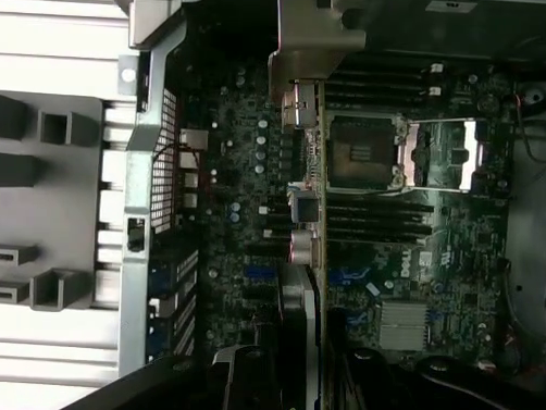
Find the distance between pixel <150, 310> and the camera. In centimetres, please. About 29.8 centimetres.
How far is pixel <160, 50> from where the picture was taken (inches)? Looks like 10.3 inches.
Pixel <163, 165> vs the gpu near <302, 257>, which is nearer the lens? The gpu near <302, 257> sits closer.
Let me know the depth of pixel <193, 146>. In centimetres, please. That's 37.0 centimetres.
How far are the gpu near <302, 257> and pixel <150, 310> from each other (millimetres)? Close to 179 millimetres.
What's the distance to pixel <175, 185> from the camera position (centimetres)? Depth: 37.2 centimetres.
